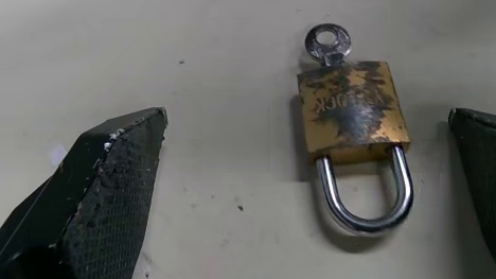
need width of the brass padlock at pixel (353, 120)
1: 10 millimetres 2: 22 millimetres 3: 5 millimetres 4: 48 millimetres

2

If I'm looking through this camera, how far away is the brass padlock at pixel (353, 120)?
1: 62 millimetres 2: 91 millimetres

2

